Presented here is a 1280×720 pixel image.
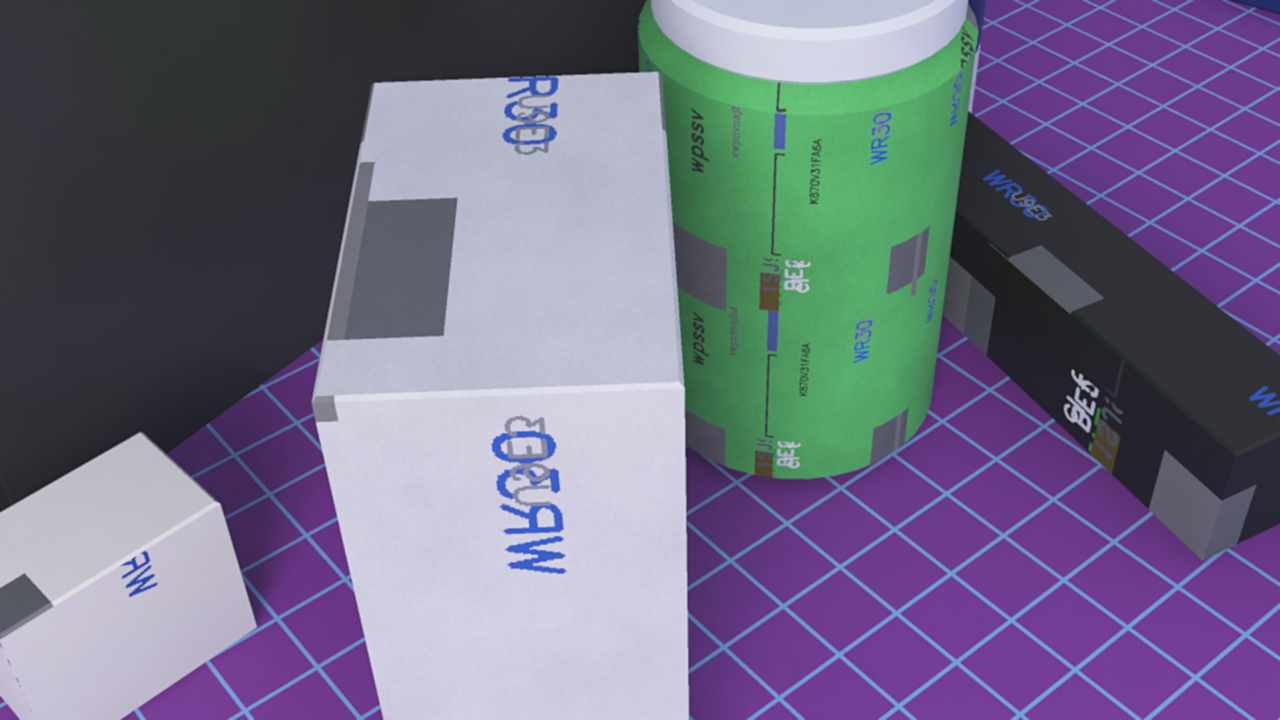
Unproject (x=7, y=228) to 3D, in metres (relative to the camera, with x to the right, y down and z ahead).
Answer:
(-0.161, -0.033, 0.400)

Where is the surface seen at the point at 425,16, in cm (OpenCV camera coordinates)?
(-6.7, -10.8, 49.5)

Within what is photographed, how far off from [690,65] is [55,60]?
0.158 m

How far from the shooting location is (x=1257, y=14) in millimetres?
656

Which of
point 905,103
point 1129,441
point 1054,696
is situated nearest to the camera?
point 905,103

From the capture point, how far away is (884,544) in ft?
1.453

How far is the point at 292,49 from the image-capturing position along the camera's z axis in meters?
0.454

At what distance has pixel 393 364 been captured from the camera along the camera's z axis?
27.1 cm

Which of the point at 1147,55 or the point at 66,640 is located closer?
the point at 66,640

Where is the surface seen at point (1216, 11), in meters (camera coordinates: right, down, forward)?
(0.241, -0.146, 0.659)

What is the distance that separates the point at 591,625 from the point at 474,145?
10.0 centimetres

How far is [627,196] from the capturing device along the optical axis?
1.006ft

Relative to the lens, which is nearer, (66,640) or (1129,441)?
(66,640)

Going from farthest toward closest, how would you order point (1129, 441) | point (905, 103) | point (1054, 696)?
point (1129, 441)
point (1054, 696)
point (905, 103)

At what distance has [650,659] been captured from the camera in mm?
314

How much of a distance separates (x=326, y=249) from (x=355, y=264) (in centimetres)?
21.3

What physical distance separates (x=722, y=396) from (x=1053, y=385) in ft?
0.344

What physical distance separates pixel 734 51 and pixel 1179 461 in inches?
6.69

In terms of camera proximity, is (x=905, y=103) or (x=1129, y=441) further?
(x=1129, y=441)

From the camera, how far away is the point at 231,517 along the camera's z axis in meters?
0.458

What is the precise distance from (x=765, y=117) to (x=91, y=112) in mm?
174

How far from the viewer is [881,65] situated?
371 millimetres

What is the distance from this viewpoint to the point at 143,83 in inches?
16.38
